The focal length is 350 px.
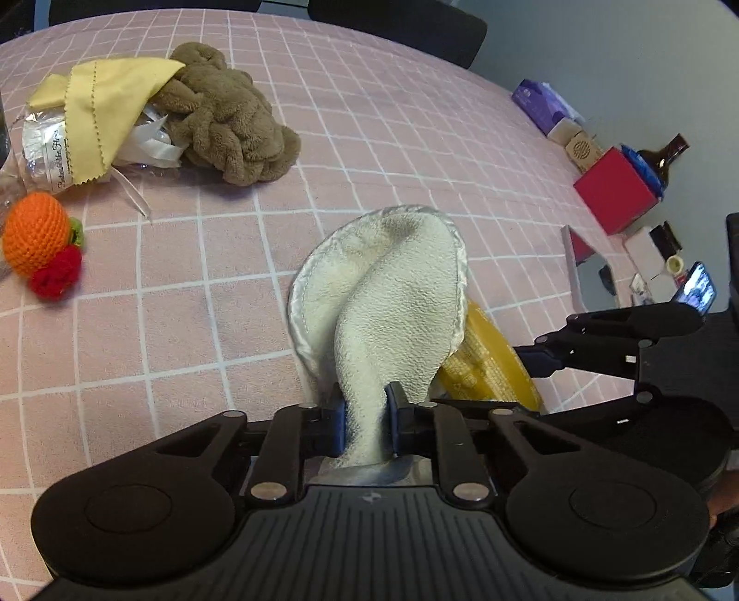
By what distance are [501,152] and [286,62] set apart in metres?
0.310

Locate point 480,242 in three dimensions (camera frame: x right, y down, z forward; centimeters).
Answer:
(9.4, -6.1, 29.4)

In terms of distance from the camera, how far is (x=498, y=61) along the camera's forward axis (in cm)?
76.8

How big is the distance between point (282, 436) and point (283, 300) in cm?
11.3

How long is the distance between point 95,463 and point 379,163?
11.59 inches

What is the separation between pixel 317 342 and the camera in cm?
17.3

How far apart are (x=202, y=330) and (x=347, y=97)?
29.4 centimetres

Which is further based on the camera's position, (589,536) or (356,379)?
(356,379)

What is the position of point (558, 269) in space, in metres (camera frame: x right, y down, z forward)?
(0.206, -0.047, 0.347)

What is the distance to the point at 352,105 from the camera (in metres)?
0.317

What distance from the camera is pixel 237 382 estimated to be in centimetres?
15.7

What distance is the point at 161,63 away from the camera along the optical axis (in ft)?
0.432

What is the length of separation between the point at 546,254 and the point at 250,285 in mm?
310

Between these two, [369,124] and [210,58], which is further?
[369,124]

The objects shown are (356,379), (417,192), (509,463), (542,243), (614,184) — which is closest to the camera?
(509,463)

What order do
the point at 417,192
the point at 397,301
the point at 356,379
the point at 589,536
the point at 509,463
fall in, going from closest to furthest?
the point at 589,536
the point at 509,463
the point at 356,379
the point at 397,301
the point at 417,192

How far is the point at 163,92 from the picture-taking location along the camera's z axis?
0.455 feet

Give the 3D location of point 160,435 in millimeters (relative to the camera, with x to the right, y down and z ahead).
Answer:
(-96, 56, 128)

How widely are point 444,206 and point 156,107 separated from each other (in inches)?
9.45

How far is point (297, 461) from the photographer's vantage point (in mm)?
72

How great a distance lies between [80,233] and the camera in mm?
132

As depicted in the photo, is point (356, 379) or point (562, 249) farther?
point (562, 249)

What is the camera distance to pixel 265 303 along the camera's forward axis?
7.11 inches
